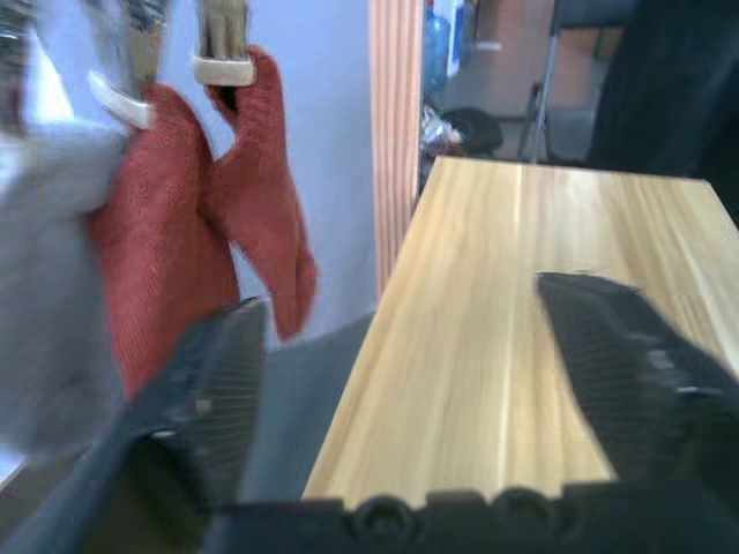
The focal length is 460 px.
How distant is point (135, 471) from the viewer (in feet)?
0.212

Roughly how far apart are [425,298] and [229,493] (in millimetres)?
264

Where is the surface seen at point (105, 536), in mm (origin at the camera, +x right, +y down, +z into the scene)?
(-35, 34, 58)

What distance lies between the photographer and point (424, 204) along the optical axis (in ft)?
1.429

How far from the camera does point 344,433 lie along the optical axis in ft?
0.833

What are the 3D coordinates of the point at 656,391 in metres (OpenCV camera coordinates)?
(0.043, 0.018, 0.068)

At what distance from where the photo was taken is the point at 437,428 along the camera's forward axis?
257 mm

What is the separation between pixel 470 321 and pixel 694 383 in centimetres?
25.3

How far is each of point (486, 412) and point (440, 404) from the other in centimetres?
2.7

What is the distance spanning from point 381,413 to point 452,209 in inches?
8.99

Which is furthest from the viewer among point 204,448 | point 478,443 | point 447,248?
point 447,248

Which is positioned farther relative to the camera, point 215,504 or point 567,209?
point 567,209

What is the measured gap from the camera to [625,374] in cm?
7.4

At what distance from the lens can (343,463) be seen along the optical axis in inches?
9.56

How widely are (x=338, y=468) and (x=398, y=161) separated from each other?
277 millimetres

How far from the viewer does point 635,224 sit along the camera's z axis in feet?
1.314

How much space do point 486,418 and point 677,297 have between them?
0.594 ft

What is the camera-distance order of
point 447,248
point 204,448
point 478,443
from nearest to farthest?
point 204,448 < point 478,443 < point 447,248

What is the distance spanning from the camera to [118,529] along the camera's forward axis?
6.0 cm

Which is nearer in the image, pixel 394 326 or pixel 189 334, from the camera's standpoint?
pixel 189 334

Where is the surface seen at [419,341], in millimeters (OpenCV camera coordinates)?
(32, 44, 300)

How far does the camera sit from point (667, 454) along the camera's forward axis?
0.223 feet
